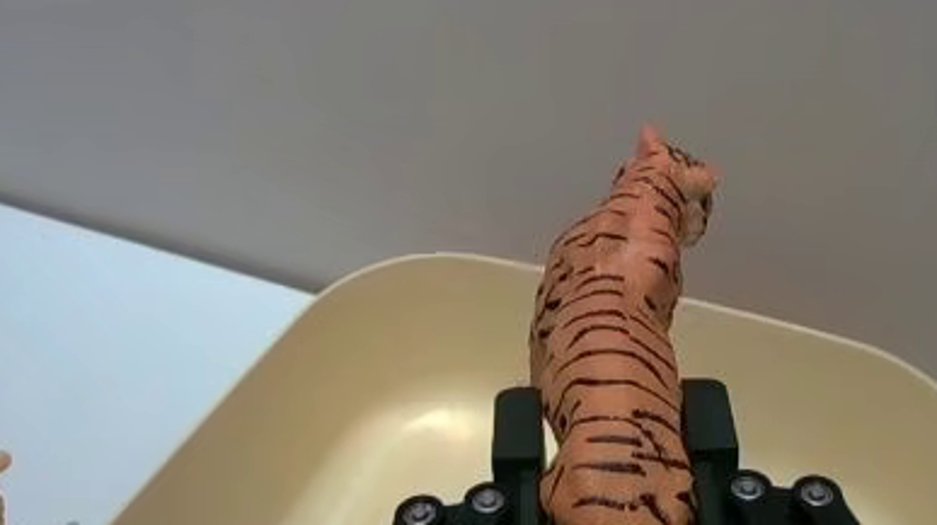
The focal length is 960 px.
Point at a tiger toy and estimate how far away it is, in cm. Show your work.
Pixel: (604, 361)
Endpoints: (531, 363), (675, 374)
Apparent size = sqrt((675 - 531)^2 + (374 - 363)^2) = 144 px
True size ≈ 2.6 cm
Distance from the camera = focal length * true size / apparent size = 960 * 2.6 / 144 = 17.3 cm
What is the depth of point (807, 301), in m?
0.37
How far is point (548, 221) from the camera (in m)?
0.39
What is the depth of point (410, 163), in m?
0.40
